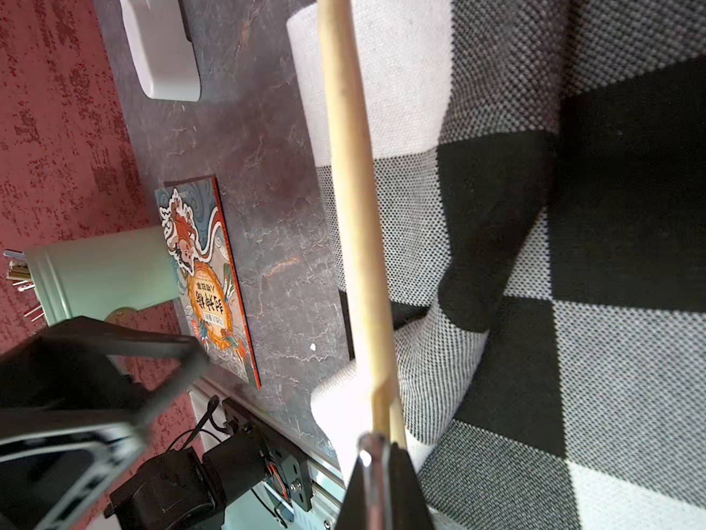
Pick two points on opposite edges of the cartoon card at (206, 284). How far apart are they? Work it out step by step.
True size ≈ 22.5 cm
Edge pixels: (184, 182), (225, 366)
Size in the image = √((225 - 184)² + (366 - 182)²) = 189 px
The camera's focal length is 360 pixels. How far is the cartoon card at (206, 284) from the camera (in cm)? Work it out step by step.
Distance from the camera = focal length × true size / size in the image = 360 × 22.5 / 189 = 42.9 cm
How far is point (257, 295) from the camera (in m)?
0.371
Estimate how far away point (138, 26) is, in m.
0.307
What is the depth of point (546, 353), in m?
0.166
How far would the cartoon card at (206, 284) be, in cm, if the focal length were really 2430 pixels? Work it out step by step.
Distance from the camera = focal length × true size / size in the image = 2430 × 22.5 / 189 = 289.3 cm
